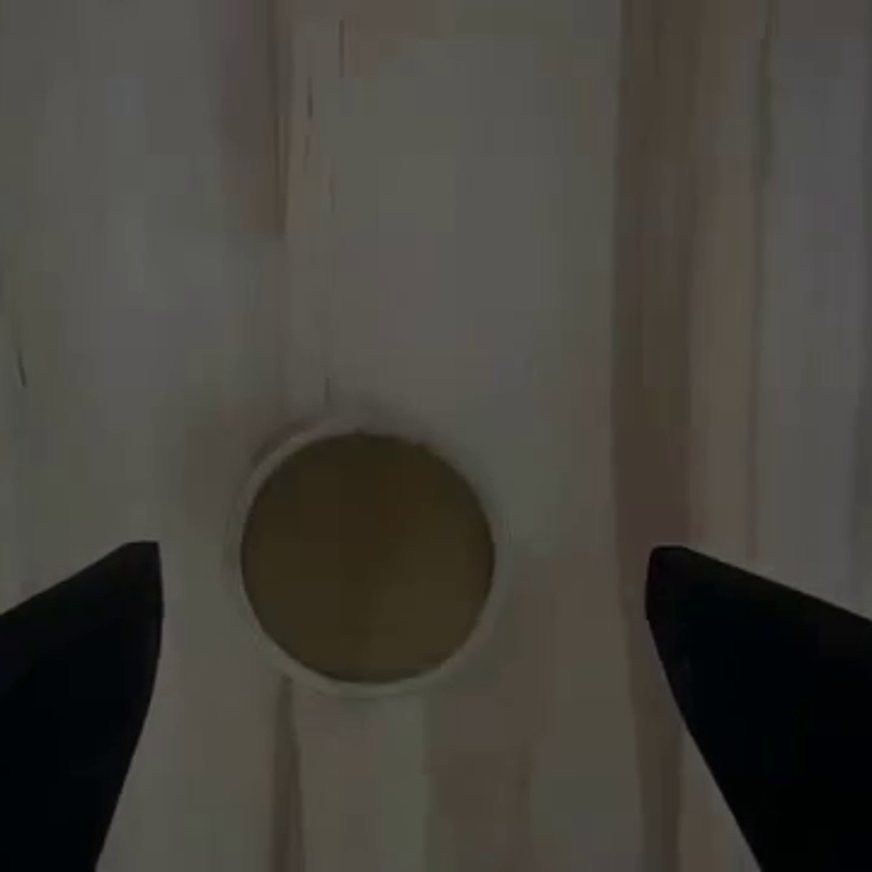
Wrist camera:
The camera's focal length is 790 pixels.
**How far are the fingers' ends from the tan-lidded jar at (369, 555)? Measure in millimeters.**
About 51mm

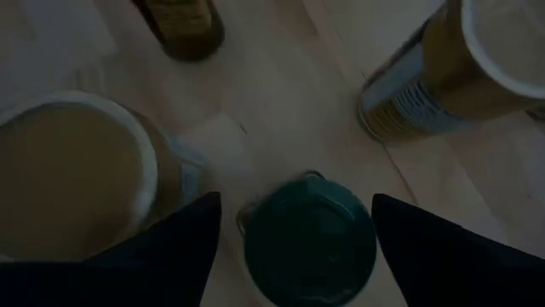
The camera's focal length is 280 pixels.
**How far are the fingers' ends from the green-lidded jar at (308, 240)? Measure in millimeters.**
About 22mm

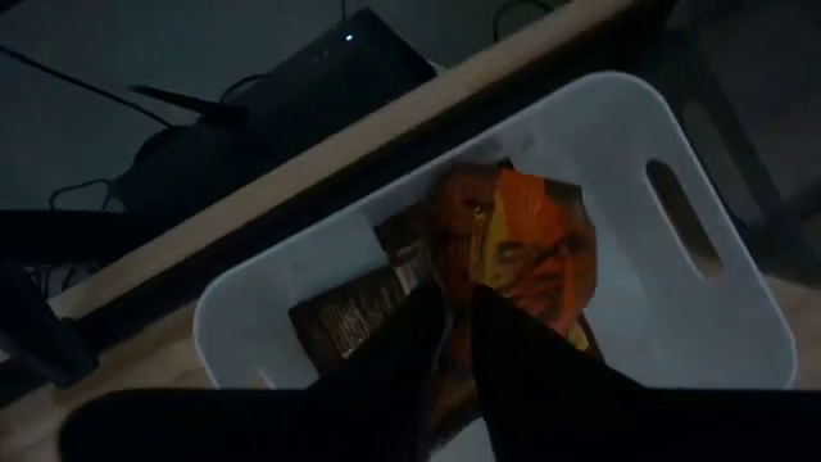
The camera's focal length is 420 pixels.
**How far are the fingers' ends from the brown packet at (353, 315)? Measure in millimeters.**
About 108mm

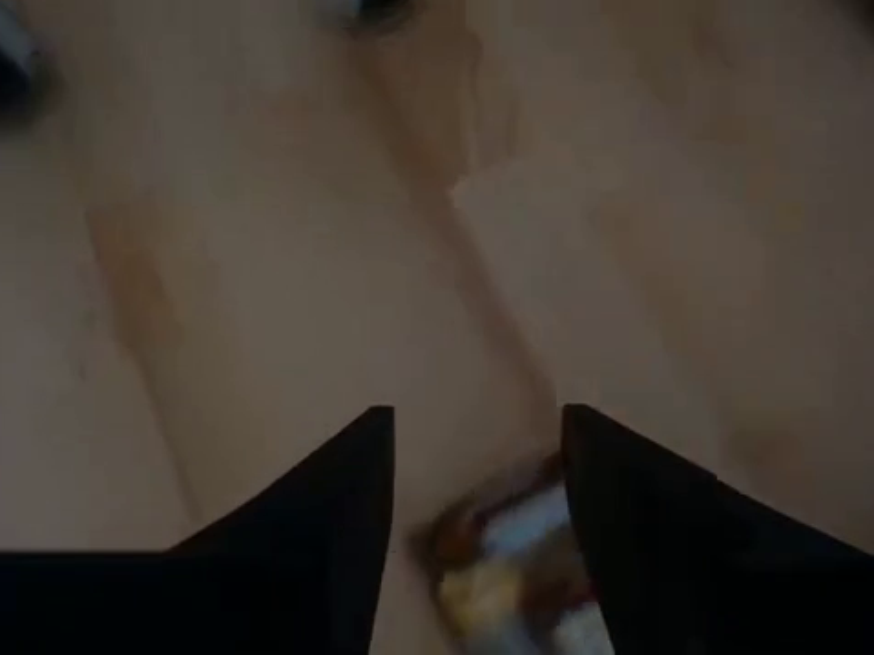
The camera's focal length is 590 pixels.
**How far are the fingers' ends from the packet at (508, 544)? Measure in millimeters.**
About 92mm

